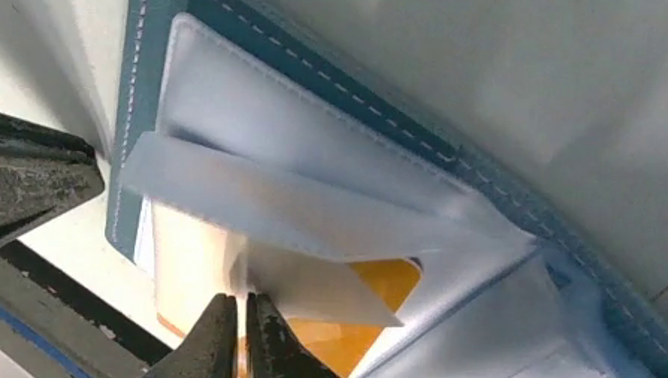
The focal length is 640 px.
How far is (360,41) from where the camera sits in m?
0.096

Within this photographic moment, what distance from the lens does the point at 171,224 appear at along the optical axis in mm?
129

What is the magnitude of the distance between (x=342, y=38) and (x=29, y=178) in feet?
0.267

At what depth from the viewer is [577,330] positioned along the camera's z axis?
9.2 cm

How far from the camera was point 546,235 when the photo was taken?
0.313 feet

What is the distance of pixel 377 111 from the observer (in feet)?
0.317

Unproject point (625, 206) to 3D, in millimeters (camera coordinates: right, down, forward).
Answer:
(38, 3, 91)

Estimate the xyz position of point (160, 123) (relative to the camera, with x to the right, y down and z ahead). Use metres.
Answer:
(-0.032, -0.012, 0.115)

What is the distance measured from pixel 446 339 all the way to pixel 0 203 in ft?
0.327

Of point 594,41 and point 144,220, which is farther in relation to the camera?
point 144,220

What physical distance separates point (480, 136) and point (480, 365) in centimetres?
3.9

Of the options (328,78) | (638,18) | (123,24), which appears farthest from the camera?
(123,24)

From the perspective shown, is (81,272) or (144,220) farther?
(81,272)

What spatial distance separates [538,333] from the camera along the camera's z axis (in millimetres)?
97

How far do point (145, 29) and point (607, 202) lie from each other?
0.077 meters

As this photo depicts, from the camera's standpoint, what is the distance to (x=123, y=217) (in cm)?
15.9

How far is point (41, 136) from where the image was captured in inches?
5.53

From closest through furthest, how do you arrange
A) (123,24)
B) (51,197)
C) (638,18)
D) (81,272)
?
(638,18) < (123,24) < (51,197) < (81,272)

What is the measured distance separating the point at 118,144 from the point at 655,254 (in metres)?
0.101

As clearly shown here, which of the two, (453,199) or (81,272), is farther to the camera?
(81,272)

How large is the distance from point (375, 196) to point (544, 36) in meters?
0.034

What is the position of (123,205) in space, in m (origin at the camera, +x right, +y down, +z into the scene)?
(-0.053, 0.004, 0.156)

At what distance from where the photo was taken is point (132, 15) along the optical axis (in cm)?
10.9
